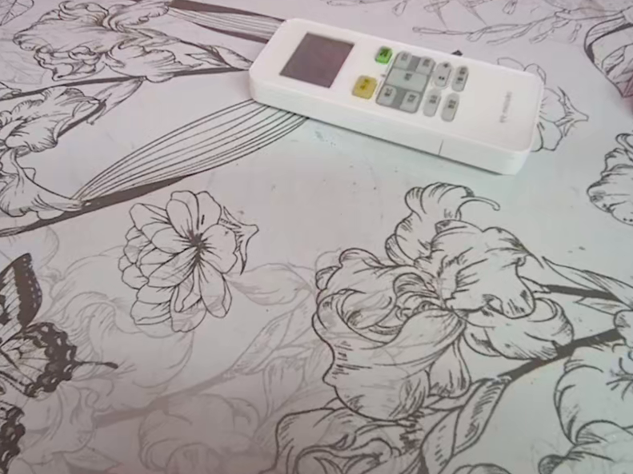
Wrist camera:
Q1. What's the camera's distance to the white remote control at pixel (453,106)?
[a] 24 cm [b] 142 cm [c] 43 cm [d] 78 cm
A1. a

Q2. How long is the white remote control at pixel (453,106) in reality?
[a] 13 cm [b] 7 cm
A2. a

